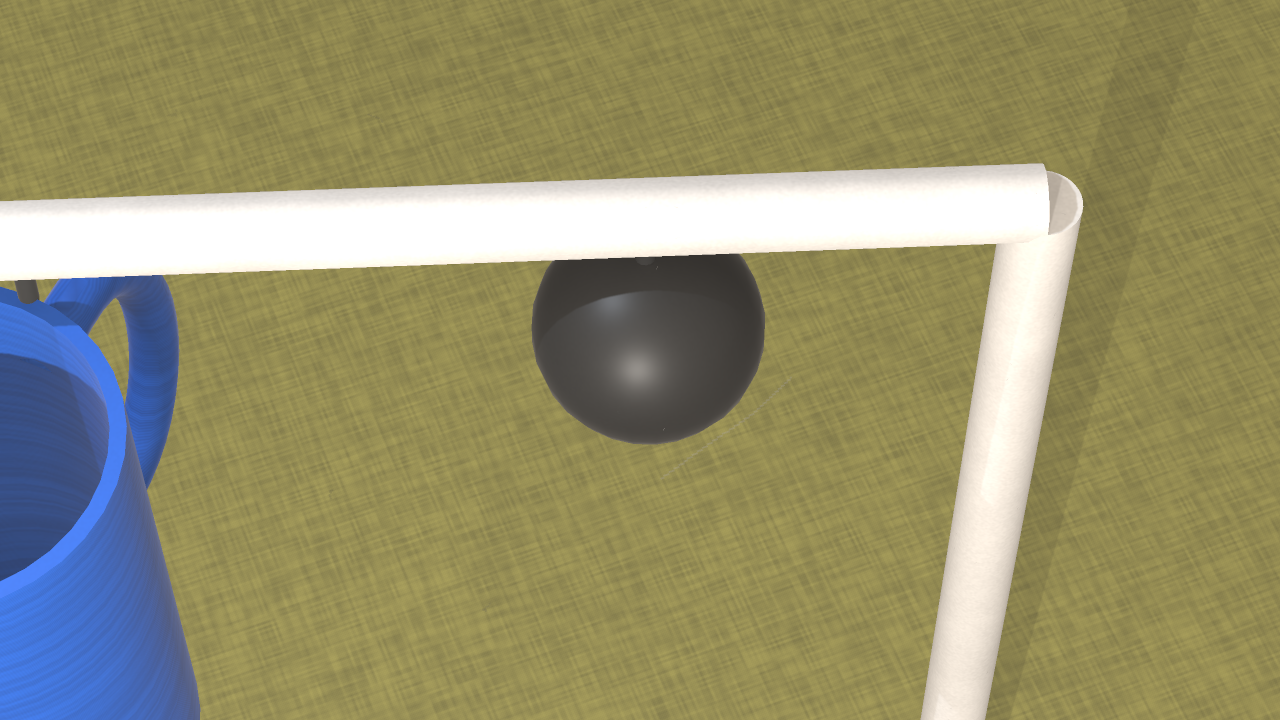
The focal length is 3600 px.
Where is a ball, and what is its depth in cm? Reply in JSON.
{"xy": [649, 342], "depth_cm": 63.7}
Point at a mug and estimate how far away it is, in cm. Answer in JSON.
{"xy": [110, 566], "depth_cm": 63.2}
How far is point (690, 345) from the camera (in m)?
0.64
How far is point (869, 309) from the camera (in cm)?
108.5
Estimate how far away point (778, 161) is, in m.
1.11
